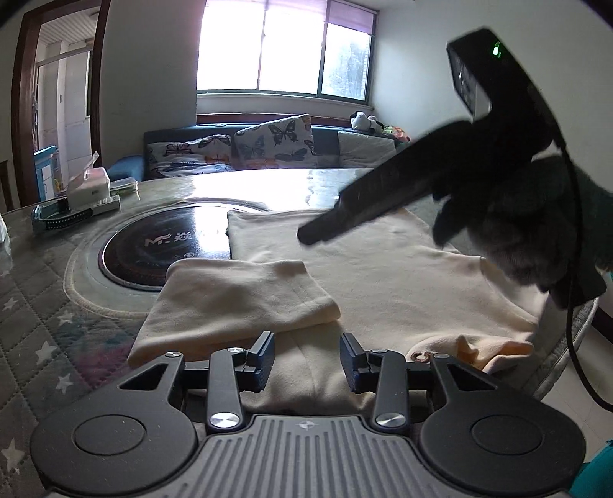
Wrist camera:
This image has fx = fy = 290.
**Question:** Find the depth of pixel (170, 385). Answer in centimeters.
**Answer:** Measured from the camera, pixel (170, 385) is 7.0 centimeters away.

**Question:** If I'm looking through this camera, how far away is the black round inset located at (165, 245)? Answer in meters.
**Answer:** Relative to the camera, the black round inset located at (165, 245) sits at a depth of 0.325 meters.

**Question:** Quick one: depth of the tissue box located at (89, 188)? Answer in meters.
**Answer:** The tissue box located at (89, 188) sits 0.394 meters from the camera.

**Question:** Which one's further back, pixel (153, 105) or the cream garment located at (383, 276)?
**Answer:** Looking at pixel (153, 105) and the cream garment located at (383, 276), the one further back is pixel (153, 105).

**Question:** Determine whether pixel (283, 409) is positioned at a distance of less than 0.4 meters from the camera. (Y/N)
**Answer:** Y

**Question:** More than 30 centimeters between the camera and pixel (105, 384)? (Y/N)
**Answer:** N

